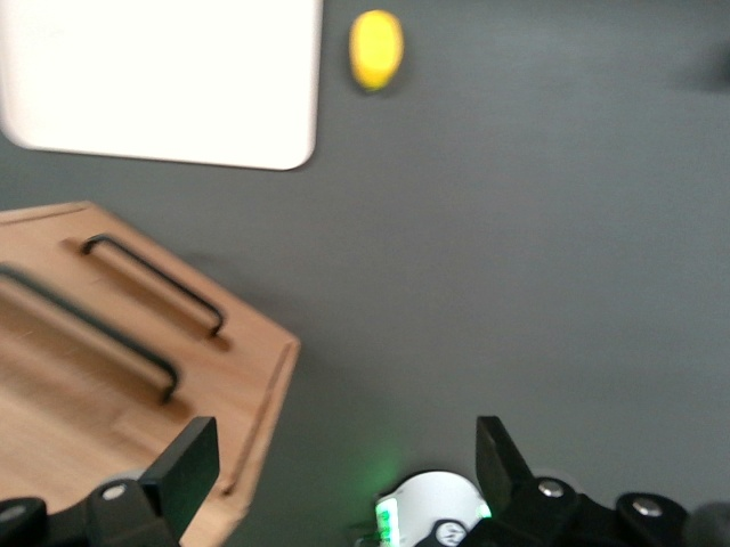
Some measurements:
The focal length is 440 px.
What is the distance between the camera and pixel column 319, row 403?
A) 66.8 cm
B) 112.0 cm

A) 66.8 cm

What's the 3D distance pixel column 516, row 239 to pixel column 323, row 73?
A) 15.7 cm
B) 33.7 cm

B) 33.7 cm

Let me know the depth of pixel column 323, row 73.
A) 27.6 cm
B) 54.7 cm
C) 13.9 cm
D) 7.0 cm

B) 54.7 cm

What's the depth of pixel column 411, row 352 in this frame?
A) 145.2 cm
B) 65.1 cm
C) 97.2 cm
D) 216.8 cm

B) 65.1 cm

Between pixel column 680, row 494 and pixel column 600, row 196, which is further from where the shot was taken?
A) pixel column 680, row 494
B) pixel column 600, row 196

A) pixel column 680, row 494

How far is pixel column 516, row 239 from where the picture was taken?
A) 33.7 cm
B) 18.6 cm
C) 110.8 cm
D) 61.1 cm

D) 61.1 cm

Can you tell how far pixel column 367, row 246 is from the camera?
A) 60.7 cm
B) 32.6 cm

A) 60.7 cm

